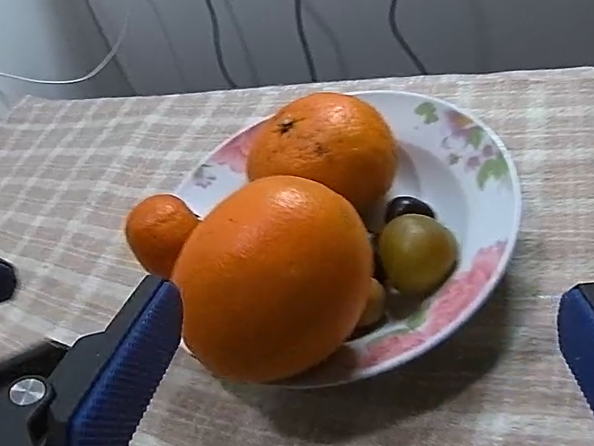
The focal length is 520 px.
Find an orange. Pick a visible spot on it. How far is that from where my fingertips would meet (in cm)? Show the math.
Where the fingertips would meet: pixel (370, 289), depth ≈ 12.9 cm
Orange: pixel (275, 268), depth ≈ 15.4 cm
Forward = object depth - fingertip depth = 15.4 - 12.9 = 2.5 cm
Right of the fingertips ≈ -2.9 cm
Down from the fingertips ≈ 0.1 cm
Straight-line distance = sqrt(forward^2 + right^2 + down^2) = sqrt(2.5^2 + (-2.9)^2 + 0.1^2) = 3.8 cm
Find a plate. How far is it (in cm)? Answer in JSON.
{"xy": [458, 165], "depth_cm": 25.3}
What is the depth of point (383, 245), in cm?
21.4
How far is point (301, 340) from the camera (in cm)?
15.8
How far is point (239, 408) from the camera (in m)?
0.20
